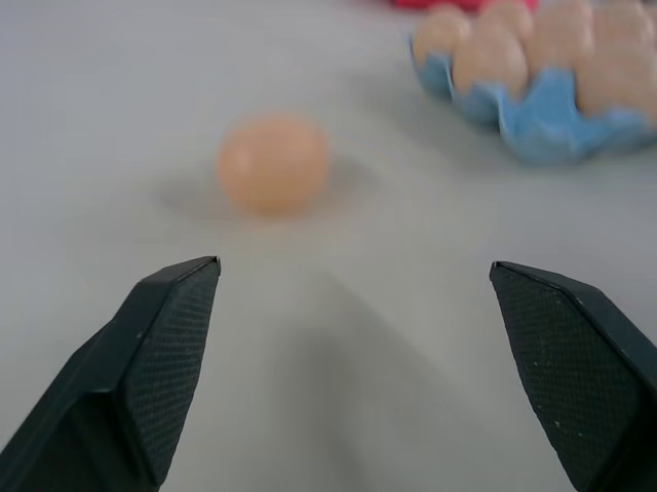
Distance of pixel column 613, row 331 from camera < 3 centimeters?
No
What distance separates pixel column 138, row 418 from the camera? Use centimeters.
6.1 centimeters
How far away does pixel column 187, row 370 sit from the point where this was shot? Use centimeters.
7.9 centimeters
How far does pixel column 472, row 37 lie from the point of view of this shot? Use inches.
9.6 inches
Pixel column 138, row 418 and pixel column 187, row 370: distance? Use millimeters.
19 millimeters
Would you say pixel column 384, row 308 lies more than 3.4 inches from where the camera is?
Yes
